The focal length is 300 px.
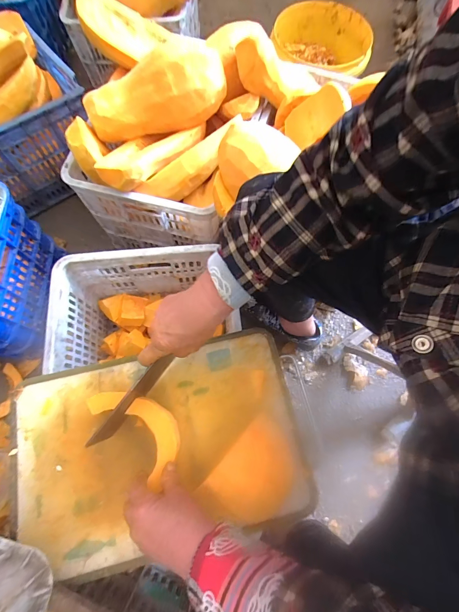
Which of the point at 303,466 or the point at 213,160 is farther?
the point at 213,160

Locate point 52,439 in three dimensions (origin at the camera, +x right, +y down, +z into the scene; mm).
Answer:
(-280, 212, 469)

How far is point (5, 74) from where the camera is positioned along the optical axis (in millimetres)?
700

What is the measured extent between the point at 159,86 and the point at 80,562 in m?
0.825

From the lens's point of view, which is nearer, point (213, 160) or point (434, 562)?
point (434, 562)

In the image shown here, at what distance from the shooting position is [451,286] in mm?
240

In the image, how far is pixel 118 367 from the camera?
514 mm

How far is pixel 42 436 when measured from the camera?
46.9cm

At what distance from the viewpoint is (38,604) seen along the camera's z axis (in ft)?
1.083

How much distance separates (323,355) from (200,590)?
23.87 inches

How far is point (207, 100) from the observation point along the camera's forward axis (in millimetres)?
622

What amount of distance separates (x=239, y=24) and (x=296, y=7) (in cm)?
42.6

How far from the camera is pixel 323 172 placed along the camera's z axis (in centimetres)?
29.4

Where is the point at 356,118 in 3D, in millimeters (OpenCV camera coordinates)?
(113, -166, 261)

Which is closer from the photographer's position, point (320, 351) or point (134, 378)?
point (134, 378)

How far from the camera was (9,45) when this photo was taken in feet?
2.183

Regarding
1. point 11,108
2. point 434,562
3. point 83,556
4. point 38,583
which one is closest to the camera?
point 434,562

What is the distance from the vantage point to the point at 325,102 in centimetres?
58.7

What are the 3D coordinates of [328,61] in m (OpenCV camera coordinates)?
(0.343, -0.847, 1.022)

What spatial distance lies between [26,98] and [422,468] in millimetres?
1096

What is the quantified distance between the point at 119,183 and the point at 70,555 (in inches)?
25.27

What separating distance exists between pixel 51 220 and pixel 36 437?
30.08 inches

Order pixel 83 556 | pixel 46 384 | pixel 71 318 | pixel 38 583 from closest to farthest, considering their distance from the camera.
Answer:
pixel 38 583 → pixel 83 556 → pixel 46 384 → pixel 71 318
